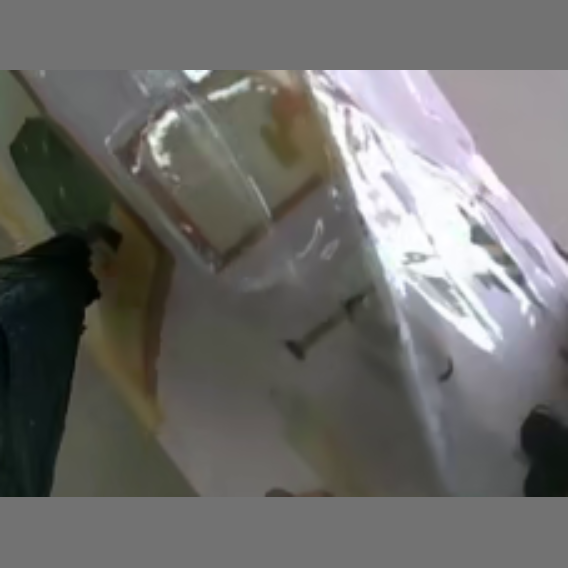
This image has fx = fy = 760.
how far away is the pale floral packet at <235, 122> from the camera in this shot approx. 8 cm
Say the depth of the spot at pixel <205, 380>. approx. 9 cm
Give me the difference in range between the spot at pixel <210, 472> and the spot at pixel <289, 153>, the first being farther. approx. 2 cm
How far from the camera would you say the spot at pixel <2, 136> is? approx. 9 cm
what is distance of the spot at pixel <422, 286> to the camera approx. 8 cm
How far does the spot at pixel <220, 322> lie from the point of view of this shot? approx. 9 cm
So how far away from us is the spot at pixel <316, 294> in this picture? approx. 8 cm
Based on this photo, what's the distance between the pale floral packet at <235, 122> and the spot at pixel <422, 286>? approx. 3 cm
